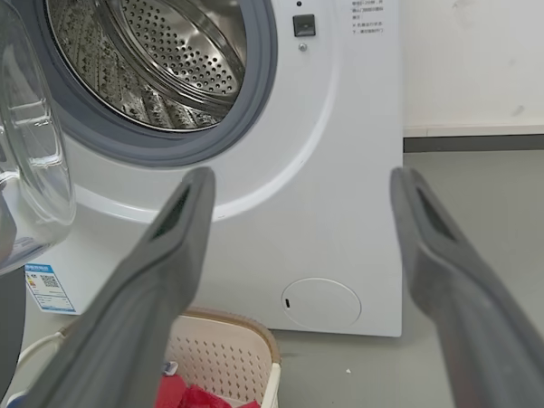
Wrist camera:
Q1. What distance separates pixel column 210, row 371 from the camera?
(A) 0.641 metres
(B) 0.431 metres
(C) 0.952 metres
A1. (A) 0.641 metres

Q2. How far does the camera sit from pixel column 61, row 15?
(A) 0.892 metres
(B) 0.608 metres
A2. (B) 0.608 metres

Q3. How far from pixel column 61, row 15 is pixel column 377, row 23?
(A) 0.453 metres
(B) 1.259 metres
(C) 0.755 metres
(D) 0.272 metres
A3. (A) 0.453 metres

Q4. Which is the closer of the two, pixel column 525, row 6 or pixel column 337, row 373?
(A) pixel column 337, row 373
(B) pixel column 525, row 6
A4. (A) pixel column 337, row 373

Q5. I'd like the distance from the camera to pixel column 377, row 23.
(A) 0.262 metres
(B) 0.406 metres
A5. (B) 0.406 metres

